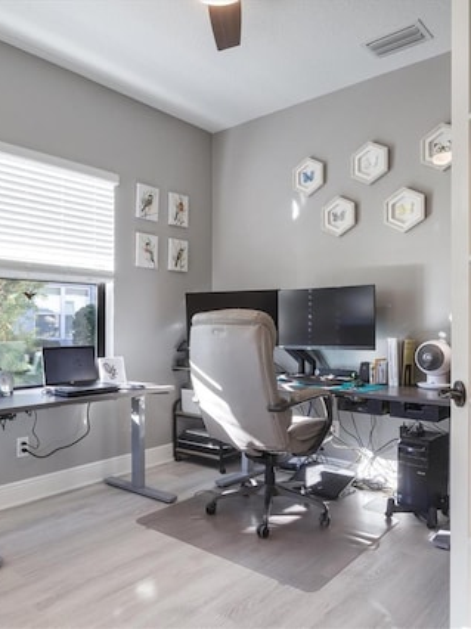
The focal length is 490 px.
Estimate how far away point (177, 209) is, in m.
4.121
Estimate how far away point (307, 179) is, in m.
3.826
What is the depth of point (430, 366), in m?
2.887
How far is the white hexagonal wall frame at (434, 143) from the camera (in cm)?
318.8
